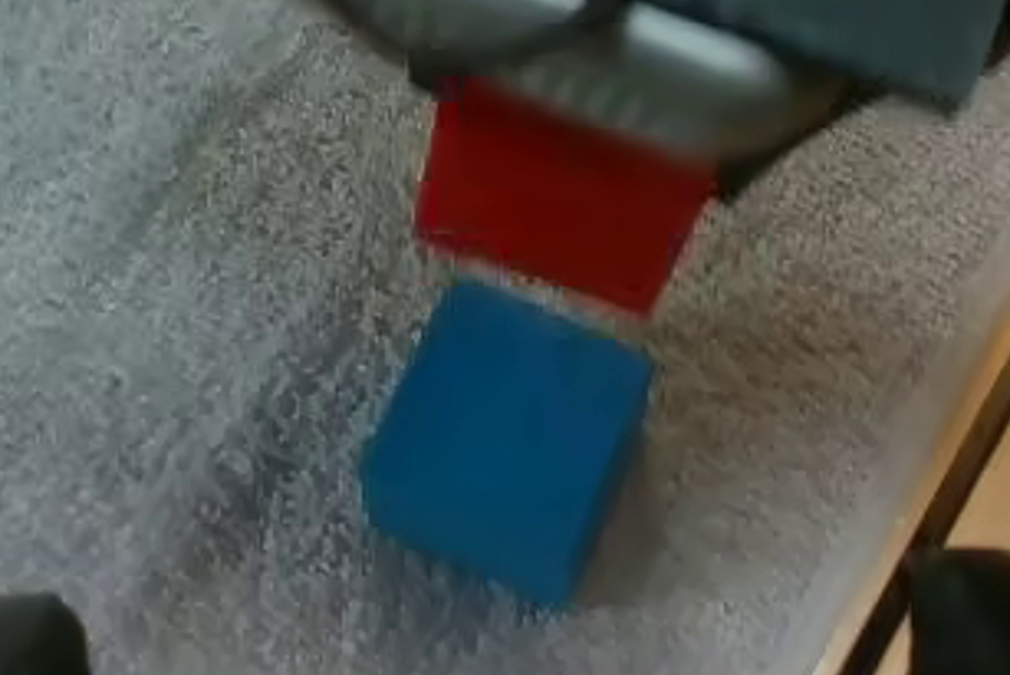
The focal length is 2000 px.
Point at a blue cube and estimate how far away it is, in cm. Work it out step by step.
Location: (501, 446)
Edges: (453, 562), (563, 316)
Apparent span = √((563 − 453)² + (562 − 316)²) = 269 px
True span ≈ 5.0 cm
Depth = focal length × true span / apparent span = 2000 × 5.0 / 269 = 37.2 cm
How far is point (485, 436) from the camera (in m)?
0.34
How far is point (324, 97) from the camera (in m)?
0.42
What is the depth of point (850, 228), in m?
0.40
